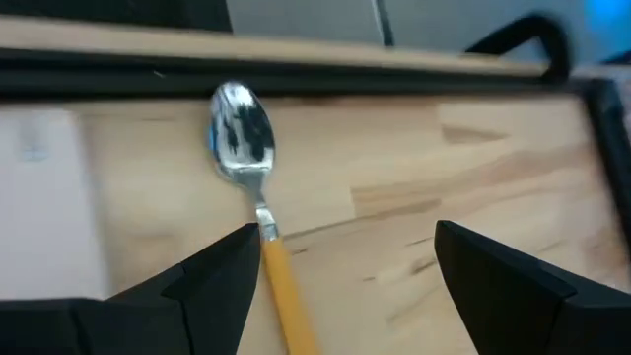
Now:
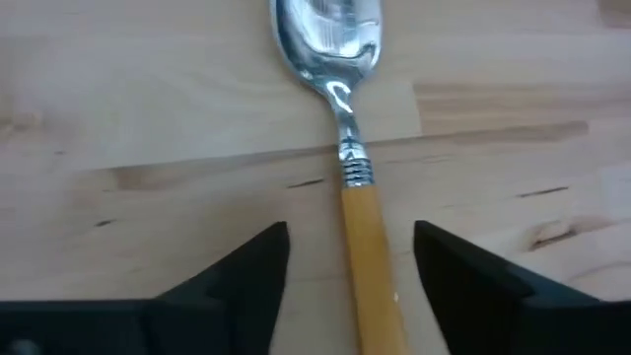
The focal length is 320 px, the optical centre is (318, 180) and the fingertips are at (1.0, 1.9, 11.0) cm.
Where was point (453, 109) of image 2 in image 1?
[372, 200]
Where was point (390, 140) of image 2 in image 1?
[343, 221]
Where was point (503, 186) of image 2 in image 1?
[398, 240]
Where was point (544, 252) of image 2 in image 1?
[421, 275]
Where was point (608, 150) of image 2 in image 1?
[452, 214]
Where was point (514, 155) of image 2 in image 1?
[403, 222]
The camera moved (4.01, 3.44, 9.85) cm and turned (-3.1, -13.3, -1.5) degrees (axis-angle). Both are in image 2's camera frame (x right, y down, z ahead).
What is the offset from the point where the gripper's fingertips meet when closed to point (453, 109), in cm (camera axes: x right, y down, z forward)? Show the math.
Match in image 1: (372, 200)
Lens distortion: small
Corrected for the turn = (372, 200) rotated by (3.1, 13.3, 1.5) degrees = (452, 186)
Parallax in y = 186 - 109 = 77 px
Pixels from centre = 186 - 180 = 6 px
Depth = (focal length × move down - pixels from centre × move ahead) / parallax = (320 × 3.44 - 6 × 9.85) / 77 = (1100.8 - 59.1) / 77 = 1041.7 / 77 = 13.5 cm
Right of the camera = (x - centre x) × depth / focal length = (453 - 318) × 13.5 / 320 = 5.7 cm
Down from the camera = (y - centre y) × depth / focal length = (109 - 180) × 13.5 / 320 = -3.0 cm
From the fingertips = (right, down, depth) - fingertips = (5.7, -3.0, 13.5) - (1.0, 1.9, 11.0) = (4.7, -4.9, 2.5) cm
Is that point where the fingertips would close? no
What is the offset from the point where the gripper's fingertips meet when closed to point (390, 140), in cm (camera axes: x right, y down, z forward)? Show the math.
Match in image 1: (343, 221)
Lens distortion: small
Corrected for the turn = (343, 221) rotated by (3.1, 13.3, 1.5) degrees = (419, 207)
Parallax in y = 207 - 140 = 67 px
Pixels from centre = 207 - 180 = 27 px
Depth = (focal length × move down - pixels from centre × move ahead) / parallax = (320 × 3.44 - 27 × 9.85) / 67 = (1100.8 - 265.95) / 67 = 834.85 / 67 = 12.5 cm
Right of the camera = (x - centre x) × depth / focal length = (390 - 318) × 12.5 / 320 = 2.8 cm
Down from the camera = (y - centre y) × depth / focal length = (140 - 180) × 12.5 / 320 = -1.6 cm
From the fingertips = (right, down, depth) - fingertips = (2.8, -1.6, 12.5) - (1.0, 1.9, 11.0) = (1.8, -3.5, 1.5) cm
Is that point where the fingertips would close? no
